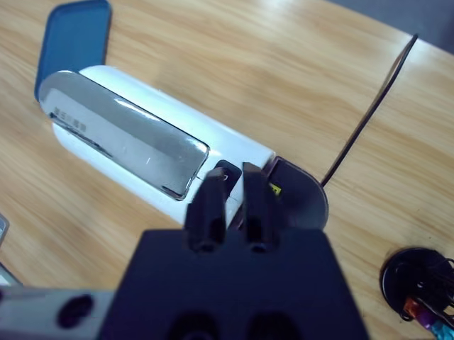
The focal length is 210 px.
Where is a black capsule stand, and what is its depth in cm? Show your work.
Position in the image: (418, 283)
Edges: (416, 246), (416, 320)
Apparent span = 320 - 246 = 74 px
Physical span ~ 10.4 cm
Distance = focal length * physical span / apparent span = 210 * 10.4 / 74 = 29.5 cm
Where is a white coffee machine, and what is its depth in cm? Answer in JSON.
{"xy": [142, 149], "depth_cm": 16.8}
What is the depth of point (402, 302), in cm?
31.2
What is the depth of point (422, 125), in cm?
33.2
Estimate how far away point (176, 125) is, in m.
0.172
